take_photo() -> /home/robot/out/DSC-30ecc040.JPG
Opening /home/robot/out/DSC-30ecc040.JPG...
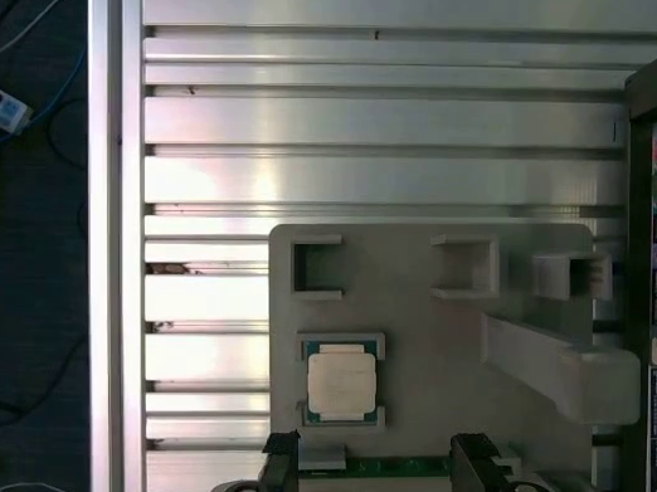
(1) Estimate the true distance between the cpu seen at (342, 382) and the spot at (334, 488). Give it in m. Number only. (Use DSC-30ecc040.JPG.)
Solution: 0.076
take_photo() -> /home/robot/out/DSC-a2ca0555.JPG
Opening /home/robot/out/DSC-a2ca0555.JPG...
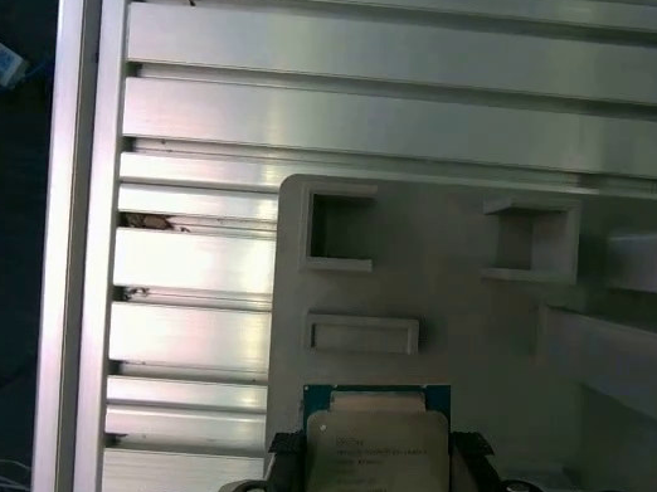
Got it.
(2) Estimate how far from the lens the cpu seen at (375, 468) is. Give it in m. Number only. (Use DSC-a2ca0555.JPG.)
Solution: 0.139
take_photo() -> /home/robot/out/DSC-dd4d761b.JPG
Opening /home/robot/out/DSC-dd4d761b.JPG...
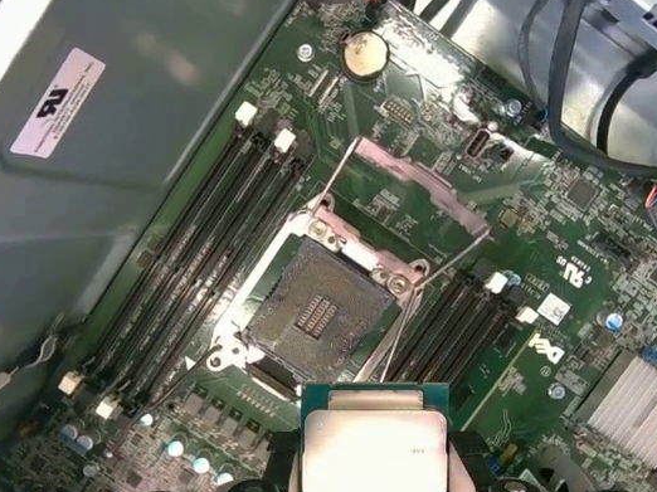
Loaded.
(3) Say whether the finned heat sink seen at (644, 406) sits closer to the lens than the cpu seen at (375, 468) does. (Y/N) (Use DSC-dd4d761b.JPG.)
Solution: N
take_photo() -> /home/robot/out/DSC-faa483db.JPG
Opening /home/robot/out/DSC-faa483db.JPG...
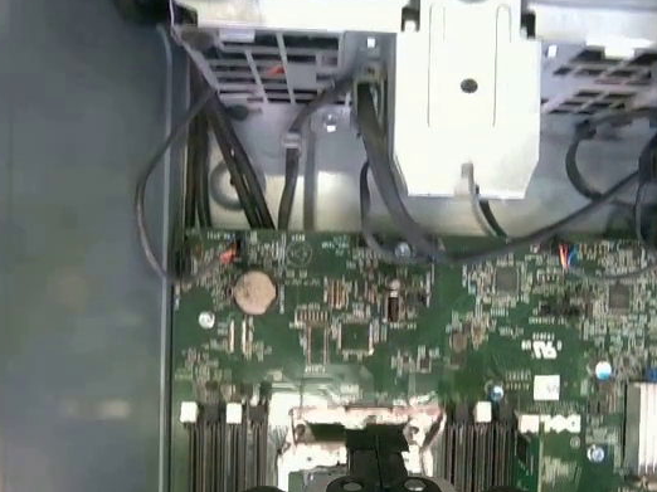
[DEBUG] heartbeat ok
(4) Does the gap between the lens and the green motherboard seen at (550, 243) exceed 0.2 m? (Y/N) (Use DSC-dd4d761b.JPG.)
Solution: Y
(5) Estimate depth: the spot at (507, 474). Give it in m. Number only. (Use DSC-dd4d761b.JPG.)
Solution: 0.231
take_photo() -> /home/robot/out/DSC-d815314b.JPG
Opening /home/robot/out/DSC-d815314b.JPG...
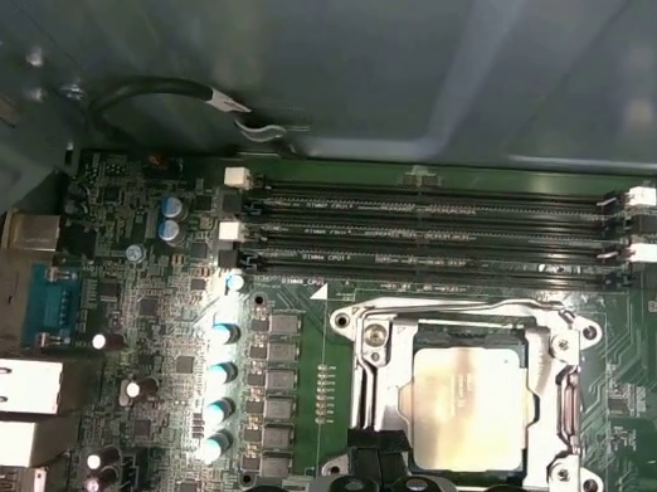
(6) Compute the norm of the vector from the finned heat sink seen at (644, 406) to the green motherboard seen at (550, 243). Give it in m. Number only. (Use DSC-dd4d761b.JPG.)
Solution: 0.092
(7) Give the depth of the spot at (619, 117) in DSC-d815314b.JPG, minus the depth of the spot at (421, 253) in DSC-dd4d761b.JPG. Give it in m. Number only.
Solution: -0.090
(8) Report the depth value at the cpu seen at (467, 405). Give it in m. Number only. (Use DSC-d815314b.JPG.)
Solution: 0.178
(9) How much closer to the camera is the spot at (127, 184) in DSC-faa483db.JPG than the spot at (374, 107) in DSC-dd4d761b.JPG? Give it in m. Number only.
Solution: 0.043
